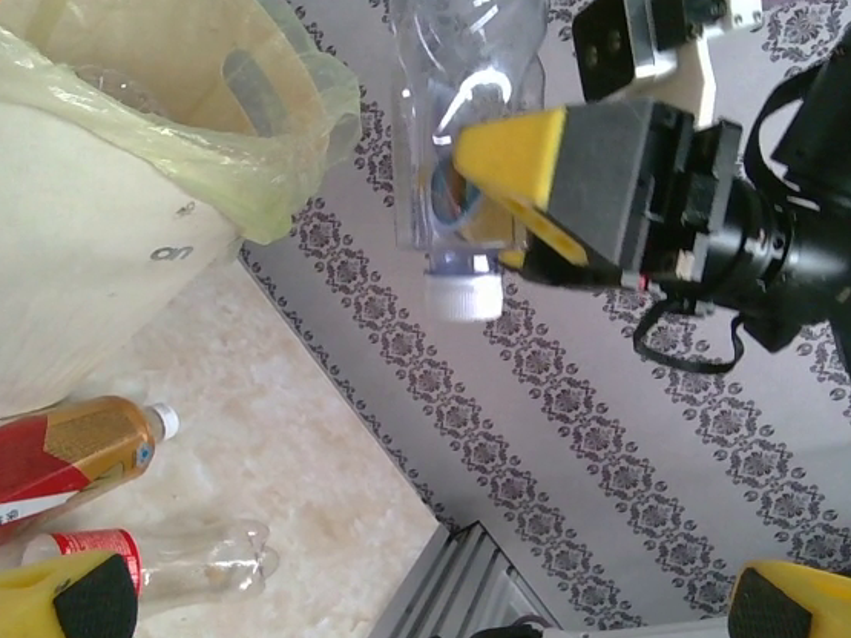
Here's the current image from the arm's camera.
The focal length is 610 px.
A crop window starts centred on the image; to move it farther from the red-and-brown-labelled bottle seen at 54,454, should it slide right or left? Right
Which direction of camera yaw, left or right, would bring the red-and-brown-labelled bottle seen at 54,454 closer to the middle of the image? Left
